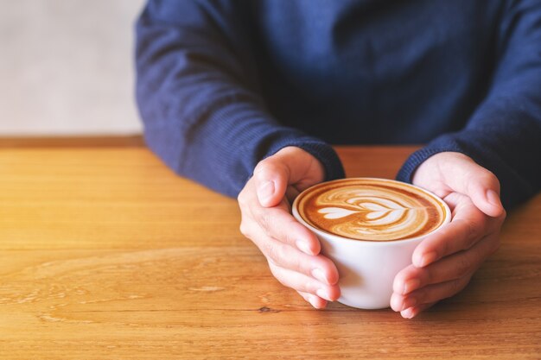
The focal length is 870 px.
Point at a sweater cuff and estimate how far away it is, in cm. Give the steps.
Position in the image: (315, 152)
Edge pixels: (278, 141), (343, 167)
Size in the image = √((343 - 278)² + (167 - 141)²) = 70 px
Actual size ≈ 5.6 cm
Depth = focal length · actual size / size in the image = 870 · 5.6 / 70 = 69.6 cm
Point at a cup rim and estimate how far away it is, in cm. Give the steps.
Position in the image: (362, 241)
Edge pixels: (293, 215), (450, 217)
Size in the image = √((450 - 293)² + (217 - 215)²) = 157 px
Actual size ≈ 10.9 cm
Depth = focal length · actual size / size in the image = 870 · 10.9 / 157 = 60.4 cm
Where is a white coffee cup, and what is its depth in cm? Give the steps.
Position in the image: (368, 261)
Edge pixels: (339, 271), (449, 221)
Size in the image = √((449 - 339)² + (271 - 221)²) = 121 px
Actual size ≈ 7.9 cm
Depth = focal length · actual size / size in the image = 870 · 7.9 / 121 = 56.8 cm
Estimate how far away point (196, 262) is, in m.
0.652
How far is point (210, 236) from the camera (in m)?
0.695
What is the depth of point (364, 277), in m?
0.565
